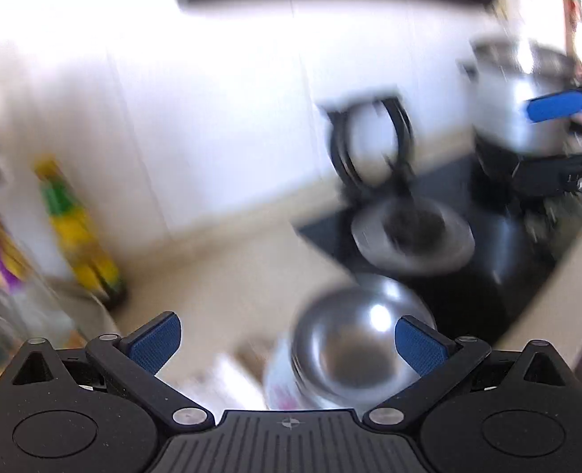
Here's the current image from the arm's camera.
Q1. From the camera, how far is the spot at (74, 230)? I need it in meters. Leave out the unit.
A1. 0.378

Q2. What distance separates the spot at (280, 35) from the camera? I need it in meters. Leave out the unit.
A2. 0.489

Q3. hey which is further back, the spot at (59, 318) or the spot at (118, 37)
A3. spot at (118, 37)

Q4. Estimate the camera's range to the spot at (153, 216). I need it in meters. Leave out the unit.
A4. 0.512

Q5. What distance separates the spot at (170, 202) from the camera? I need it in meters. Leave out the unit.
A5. 0.519

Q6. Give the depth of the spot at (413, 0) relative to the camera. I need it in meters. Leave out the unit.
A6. 0.578

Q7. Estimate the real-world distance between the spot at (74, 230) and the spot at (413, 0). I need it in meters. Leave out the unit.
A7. 0.804

